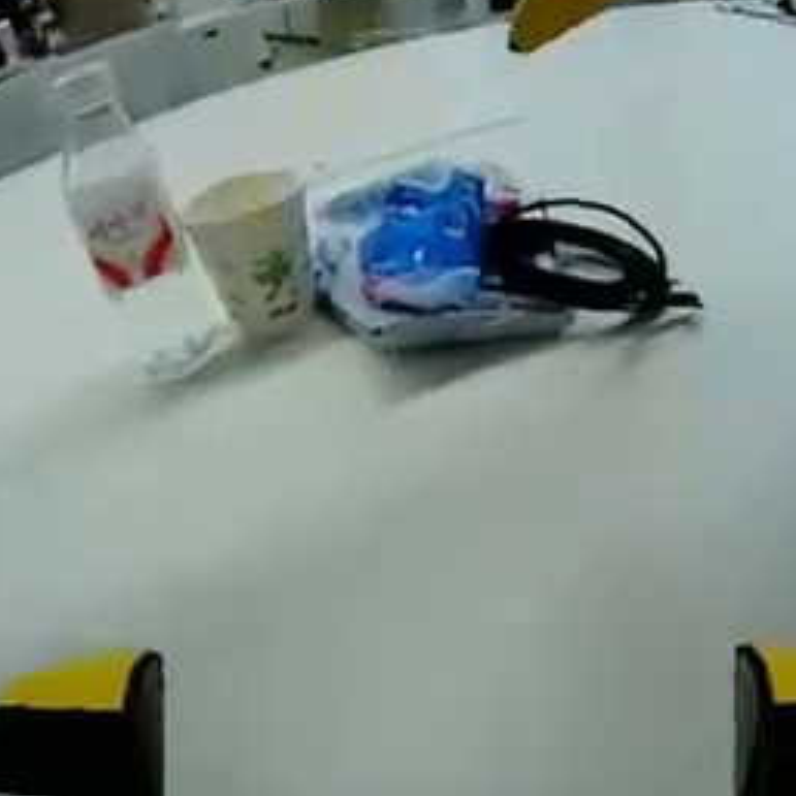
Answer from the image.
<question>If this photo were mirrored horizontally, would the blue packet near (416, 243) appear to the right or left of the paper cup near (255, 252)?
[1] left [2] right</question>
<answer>[1]</answer>
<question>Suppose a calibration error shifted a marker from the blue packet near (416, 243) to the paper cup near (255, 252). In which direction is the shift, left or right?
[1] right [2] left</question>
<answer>[2]</answer>
